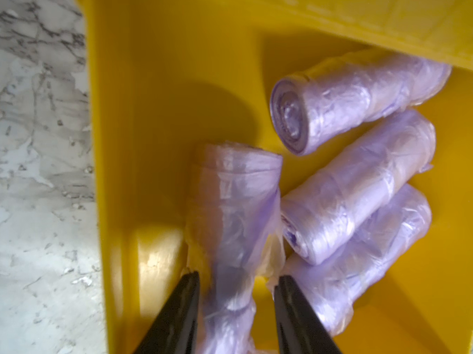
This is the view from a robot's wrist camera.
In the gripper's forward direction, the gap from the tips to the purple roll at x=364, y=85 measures 2 inches.
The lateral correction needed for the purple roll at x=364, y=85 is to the right.
